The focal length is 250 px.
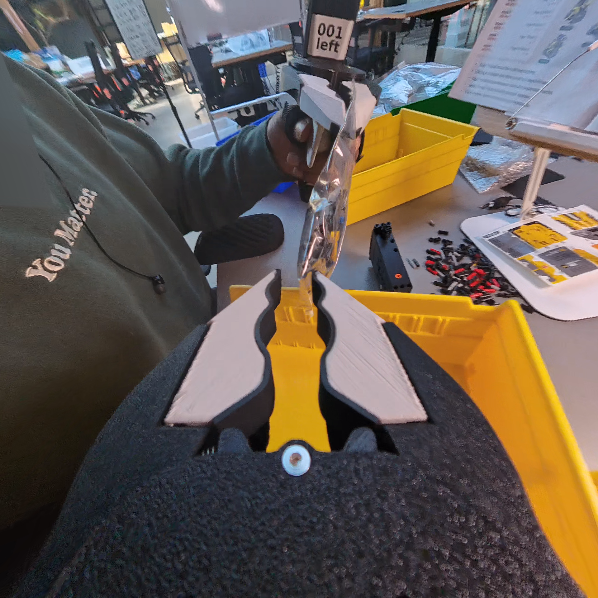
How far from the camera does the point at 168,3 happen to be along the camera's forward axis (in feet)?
5.513

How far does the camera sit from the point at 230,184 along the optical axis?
0.359m

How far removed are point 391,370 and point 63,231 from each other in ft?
0.948

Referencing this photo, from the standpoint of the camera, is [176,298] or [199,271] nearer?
[176,298]

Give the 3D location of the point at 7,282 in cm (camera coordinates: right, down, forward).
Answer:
(-20.7, -1.2, 17.8)

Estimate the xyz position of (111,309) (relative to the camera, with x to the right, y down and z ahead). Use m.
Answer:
(-0.179, 0.010, 0.240)

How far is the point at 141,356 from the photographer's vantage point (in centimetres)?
25.7

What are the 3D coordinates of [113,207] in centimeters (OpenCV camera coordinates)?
(-20.4, -10.1, 27.6)

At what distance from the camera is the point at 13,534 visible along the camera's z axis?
6.65 inches

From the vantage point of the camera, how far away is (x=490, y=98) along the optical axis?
1.073 ft

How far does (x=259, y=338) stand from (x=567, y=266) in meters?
0.452

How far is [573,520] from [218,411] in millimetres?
214

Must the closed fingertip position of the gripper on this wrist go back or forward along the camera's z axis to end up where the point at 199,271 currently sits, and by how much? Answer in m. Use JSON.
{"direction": "forward", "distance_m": 0.259}

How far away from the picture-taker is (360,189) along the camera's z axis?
44.1 centimetres

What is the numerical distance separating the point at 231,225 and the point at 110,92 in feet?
13.154

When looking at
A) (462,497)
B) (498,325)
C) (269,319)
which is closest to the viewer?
(462,497)

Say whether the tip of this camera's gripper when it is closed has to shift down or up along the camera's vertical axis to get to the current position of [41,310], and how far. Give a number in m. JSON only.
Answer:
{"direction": "down", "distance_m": 0.023}

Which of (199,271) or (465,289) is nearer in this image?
(465,289)

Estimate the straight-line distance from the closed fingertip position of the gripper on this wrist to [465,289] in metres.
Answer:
0.307

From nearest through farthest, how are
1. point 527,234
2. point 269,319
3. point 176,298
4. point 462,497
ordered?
point 462,497
point 269,319
point 176,298
point 527,234

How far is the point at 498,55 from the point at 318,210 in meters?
0.392

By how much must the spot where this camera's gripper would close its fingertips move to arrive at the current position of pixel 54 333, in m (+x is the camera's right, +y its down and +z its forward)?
(-0.189, 0.041, 0.042)

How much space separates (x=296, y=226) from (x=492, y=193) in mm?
386

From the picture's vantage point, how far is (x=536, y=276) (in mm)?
343

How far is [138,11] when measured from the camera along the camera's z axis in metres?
1.668

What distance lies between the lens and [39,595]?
39 mm

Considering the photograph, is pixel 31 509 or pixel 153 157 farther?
pixel 153 157
